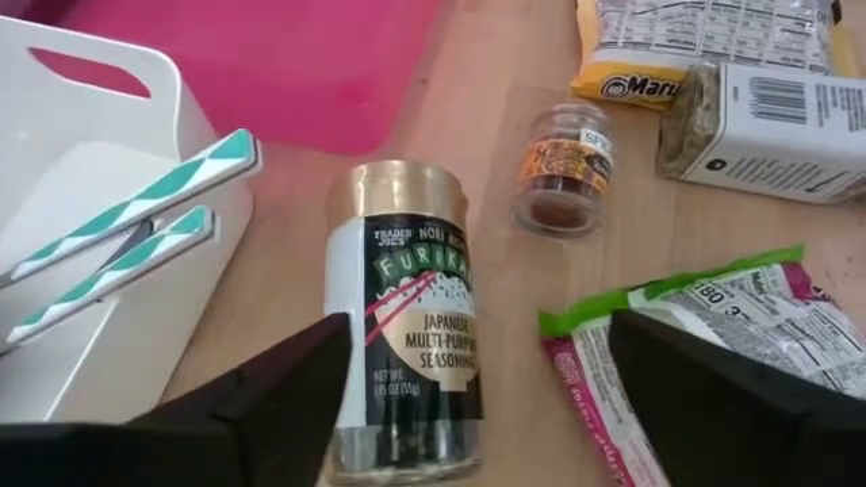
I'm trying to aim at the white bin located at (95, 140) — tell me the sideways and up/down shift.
You'd go 20.3 centimetres left and 2.9 centimetres up.
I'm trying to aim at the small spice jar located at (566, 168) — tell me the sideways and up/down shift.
You'd go 4.3 centimetres right and 2.4 centimetres up.
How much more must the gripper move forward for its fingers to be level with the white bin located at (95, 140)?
15.3 centimetres or so.
